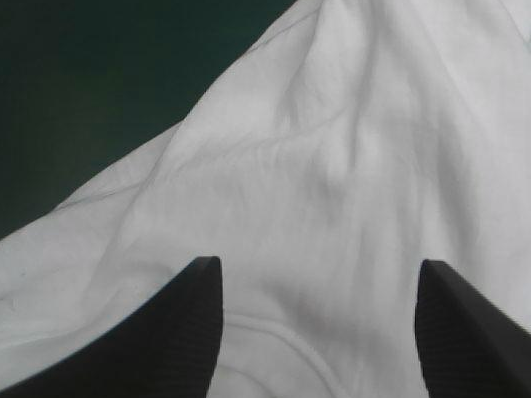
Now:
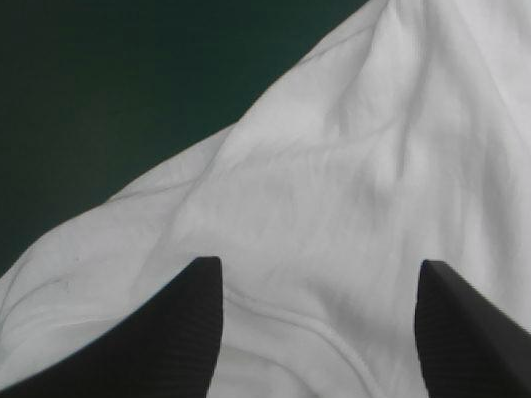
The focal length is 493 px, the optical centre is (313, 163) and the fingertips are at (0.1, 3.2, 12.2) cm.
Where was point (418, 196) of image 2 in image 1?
[372, 186]
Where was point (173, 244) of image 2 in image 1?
[121, 252]
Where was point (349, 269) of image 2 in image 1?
[306, 267]
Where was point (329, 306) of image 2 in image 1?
[287, 307]
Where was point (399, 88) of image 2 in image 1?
[347, 74]
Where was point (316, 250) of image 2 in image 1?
[271, 249]
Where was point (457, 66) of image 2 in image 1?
[404, 48]
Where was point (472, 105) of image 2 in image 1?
[422, 88]
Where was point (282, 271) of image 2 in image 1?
[237, 274]
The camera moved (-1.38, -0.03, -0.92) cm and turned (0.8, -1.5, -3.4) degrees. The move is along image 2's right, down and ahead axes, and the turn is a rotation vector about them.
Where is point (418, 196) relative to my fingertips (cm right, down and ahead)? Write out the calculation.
In image 1: (372, 186)
Lens distortion: small
Without the rotation = (372, 186) rotated by (-0.8, 1.5, 3.4) degrees = (383, 197)
Parallax in x = 383 - 418 = -35 px
Pixels from centre = 383 - 313 = 70 px
Depth = (focal length * move right - pixels from centre * move ahead) / parallax = (493 * (-1.38) - 70 * (-0.92)) / (-35) = (-680.34 - (-64.4)) / (-35) = -615.94 / (-35) = 17.6 cm
Right of the camera = (x - centre x) * depth / focal length = (418 - 313) * 17.6 / 493 = 3.7 cm
Down from the camera = (y - centre y) * depth / focal length = (196 - 163) * 17.6 / 493 = 1.2 cm
Offset = (right, down, depth) - fingertips = (3.7, 1.2, 17.6) - (0.1, 3.2, 12.2) = (3.6, -2.0, 5.4) cm
Would the fingertips close on that exact spot? no
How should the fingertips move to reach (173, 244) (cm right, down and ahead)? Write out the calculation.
In image 1: (121, 252)
Lens distortion: small
Without the rotation = (121, 252) rotated by (-0.8, 1.5, 3.4) degrees = (130, 247)
Parallax in x = 130 - 173 = -43 px
Pixels from centre = 130 - 313 = -183 px
Depth = (focal length * move right - pixels from centre * move ahead) / parallax = (493 * (-1.38) - (-183) * (-0.92)) / (-43) = (-680.34 - 168.36) / (-43) = -848.7 / (-43) = 19.7 cm
Right of the camera = (x - centre x) * depth / focal length = (173 - 313) * 19.7 / 493 = -5.6 cm
Down from the camera = (y - centre y) * depth / focal length = (244 - 163) * 19.7 / 493 = 3.2 cm
Offset = (right, down, depth) - fingertips = (-5.6, 3.2, 19.7) - (0.1, 3.2, 12.2) = (-5.7, 0.0, 7.5) cm
Would the fingertips close on that exact spot? no
